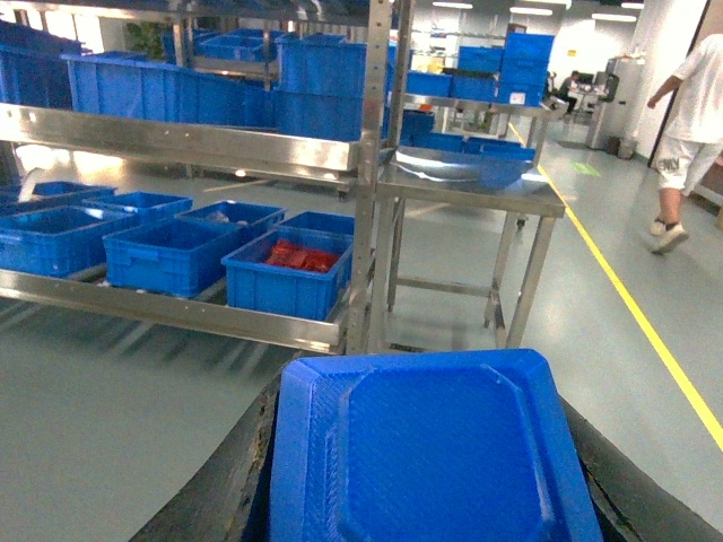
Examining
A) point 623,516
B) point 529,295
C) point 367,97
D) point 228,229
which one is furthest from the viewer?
point 228,229

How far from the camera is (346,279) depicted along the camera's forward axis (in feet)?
5.21

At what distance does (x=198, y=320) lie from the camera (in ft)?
4.81

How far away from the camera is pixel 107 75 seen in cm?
124.9

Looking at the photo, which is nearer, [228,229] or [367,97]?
[367,97]

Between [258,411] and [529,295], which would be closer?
[258,411]

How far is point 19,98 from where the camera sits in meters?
1.30

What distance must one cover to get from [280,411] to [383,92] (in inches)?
48.76

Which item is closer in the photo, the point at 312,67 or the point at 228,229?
the point at 312,67

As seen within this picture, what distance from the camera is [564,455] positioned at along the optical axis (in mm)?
67

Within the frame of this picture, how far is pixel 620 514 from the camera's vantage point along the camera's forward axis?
0.208 ft

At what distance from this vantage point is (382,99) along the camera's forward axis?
47.95 inches

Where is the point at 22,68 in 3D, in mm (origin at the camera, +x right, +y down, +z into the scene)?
(-994, -609, 1296)

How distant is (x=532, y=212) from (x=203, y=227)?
4.210 feet

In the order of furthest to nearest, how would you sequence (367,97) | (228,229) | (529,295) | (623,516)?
(228,229), (529,295), (367,97), (623,516)

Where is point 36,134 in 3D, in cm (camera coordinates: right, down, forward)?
(-94.4, -41.5, 128.0)

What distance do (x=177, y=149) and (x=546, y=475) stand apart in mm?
1348

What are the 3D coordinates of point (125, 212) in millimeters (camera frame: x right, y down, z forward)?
(-1041, -293, 1925)

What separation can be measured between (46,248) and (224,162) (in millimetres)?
740

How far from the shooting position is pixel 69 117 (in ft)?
4.08

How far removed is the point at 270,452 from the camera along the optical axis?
73 millimetres

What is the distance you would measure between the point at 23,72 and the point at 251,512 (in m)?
1.69
